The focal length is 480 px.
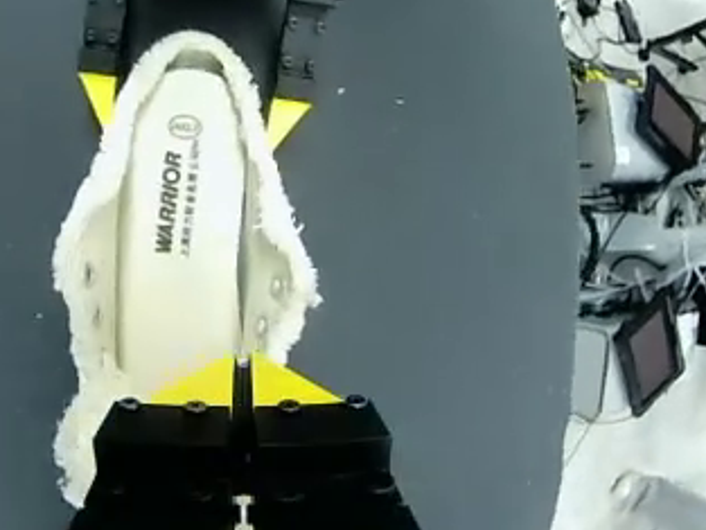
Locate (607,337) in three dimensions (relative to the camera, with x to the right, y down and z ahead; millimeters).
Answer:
(580, 181, 960)

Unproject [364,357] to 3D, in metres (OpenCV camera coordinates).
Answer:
(0.008, 0.056, 0.285)

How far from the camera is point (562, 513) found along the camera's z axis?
138.6 cm

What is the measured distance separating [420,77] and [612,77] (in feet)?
4.647

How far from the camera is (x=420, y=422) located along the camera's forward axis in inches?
11.86

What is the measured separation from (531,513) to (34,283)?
405mm

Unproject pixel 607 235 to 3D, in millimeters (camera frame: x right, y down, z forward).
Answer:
(677, -47, 1129)

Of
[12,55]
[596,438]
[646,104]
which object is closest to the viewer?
[12,55]

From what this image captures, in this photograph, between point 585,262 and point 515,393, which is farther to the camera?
point 585,262

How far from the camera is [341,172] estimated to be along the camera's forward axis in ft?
0.900

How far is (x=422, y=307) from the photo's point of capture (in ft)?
0.970

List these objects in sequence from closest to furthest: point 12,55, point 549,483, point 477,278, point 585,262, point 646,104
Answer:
point 12,55
point 477,278
point 549,483
point 646,104
point 585,262

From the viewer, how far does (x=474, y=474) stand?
1.050ft

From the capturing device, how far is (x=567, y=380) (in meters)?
0.342

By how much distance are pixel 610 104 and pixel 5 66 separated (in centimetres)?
109.3

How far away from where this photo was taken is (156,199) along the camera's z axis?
22.1cm

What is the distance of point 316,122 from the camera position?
26.8cm

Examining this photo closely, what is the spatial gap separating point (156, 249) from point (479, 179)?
20.5 centimetres

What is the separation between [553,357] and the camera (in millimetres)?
335

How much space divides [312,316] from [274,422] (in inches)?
7.47

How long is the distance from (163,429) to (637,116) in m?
1.188

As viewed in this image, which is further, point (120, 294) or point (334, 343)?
point (334, 343)

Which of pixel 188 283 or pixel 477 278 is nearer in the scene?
pixel 188 283
